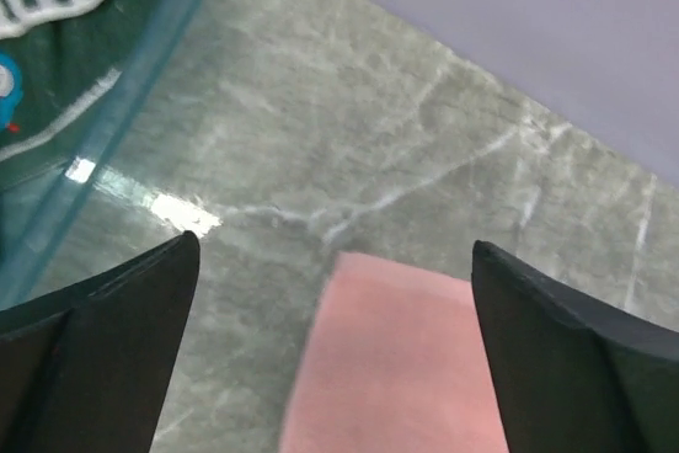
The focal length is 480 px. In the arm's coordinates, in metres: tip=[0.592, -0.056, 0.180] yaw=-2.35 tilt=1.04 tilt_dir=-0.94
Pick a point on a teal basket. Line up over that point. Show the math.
Teal basket: pixel (38, 211)
Spot straight below the gripper: (275, 254)
Gap right in the image ~ -0.132 m
Gap up in the image ~ 0.020 m
Image right, in the arm's axes = (cos(yaw), sin(yaw)) = (cos(-2.35), sin(-2.35)) = (-0.703, -0.711)
Image up, in the arm's axes = (-sin(yaw), cos(yaw)) = (0.711, -0.703)
Move = gap right * image right + gap up * image up = -0.132 * (-0.703, -0.711) + 0.020 * (0.711, -0.703) = (0.107, 0.080) m
New position = tip + move = (0.592, -0.056) + (0.107, 0.080) = (0.699, 0.024) m
Distance to move = sqrt(0.107**2 + 0.080**2) = 0.134 m
Already lined up (within 0.02 m)? 0.134 >= 0.02, so no
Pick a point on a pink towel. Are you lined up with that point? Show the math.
Pink towel: pixel (394, 404)
Spot straight below the gripper: (275, 254)
Gap right in the image ~ 0.080 m
Gap up in the image ~ -0.095 m
Image right, in the arm's axes = (cos(yaw), sin(yaw)) = (cos(-2.35), sin(-2.35)) = (-0.703, -0.711)
Image up, in the arm's axes = (-sin(yaw), cos(yaw)) = (0.711, -0.703)
Move = gap right * image right + gap up * image up = 0.080 * (-0.703, -0.711) + (-0.095) * (0.711, -0.703) = (-0.124, 0.010) m
New position = tip + move = (0.592, -0.056) + (-0.124, 0.010) = (0.468, -0.046) m
Distance to move = sqrt((-0.124)**2 + 0.010**2) = 0.124 m
Lined up (within 0.02 m)? 0.124 >= 0.02, so no
